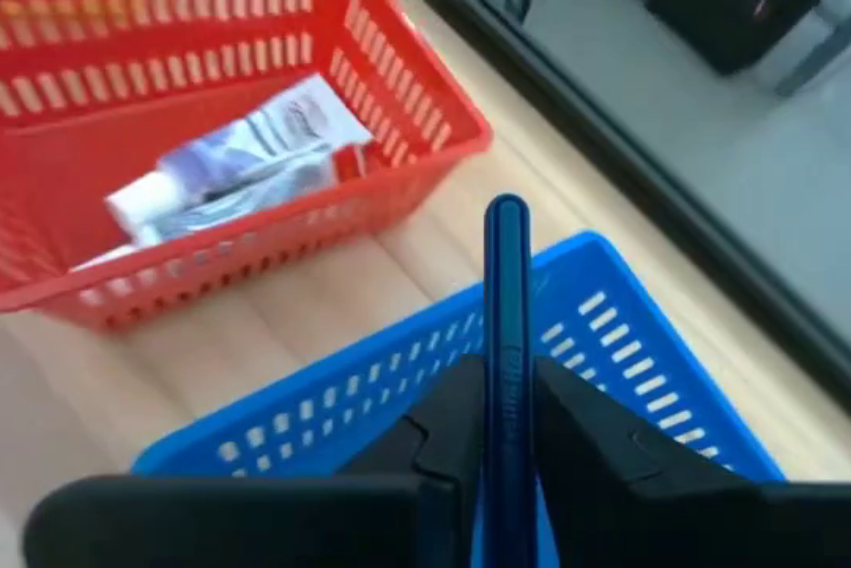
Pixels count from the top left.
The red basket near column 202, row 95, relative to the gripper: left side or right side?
Should be left.
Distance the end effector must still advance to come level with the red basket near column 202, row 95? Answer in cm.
13.7 centimetres in the pointing direction.
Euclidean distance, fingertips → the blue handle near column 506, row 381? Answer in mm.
It measures 17 millimetres.
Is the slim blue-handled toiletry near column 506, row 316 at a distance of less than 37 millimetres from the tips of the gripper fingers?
Yes.
